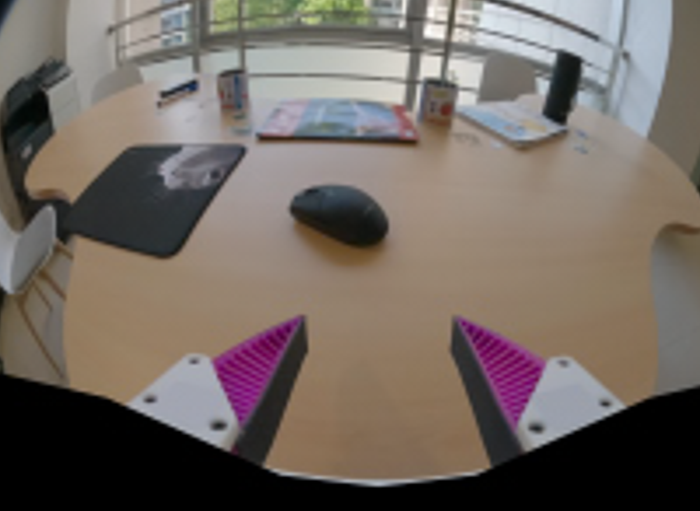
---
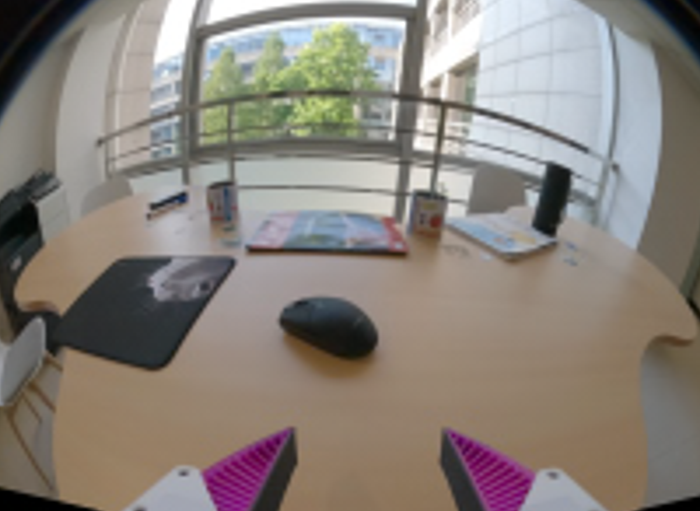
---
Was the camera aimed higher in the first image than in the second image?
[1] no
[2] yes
1

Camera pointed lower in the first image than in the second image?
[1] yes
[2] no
1

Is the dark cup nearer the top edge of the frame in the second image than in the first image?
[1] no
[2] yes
1

